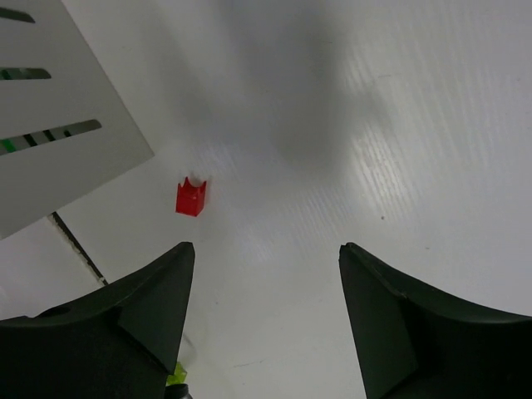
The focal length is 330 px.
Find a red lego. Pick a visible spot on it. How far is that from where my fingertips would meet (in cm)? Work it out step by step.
Where the fingertips would meet: pixel (265, 251), depth: about 14.9 cm
Red lego: pixel (191, 197), depth: about 23.0 cm
Ahead = object depth - fingertip depth = 23.0 - 14.9 = 8.1 cm
Right of the fingertips: about -5.4 cm
Down from the fingertips: about -2.6 cm
Straight-line distance = sqrt(ahead^2 + right^2 + down^2) = sqrt(8.1^2 + (-5.4)^2 + (-2.6)^2) = 10.1 cm
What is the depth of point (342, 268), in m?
0.150
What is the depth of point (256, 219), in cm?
24.5
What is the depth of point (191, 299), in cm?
28.2
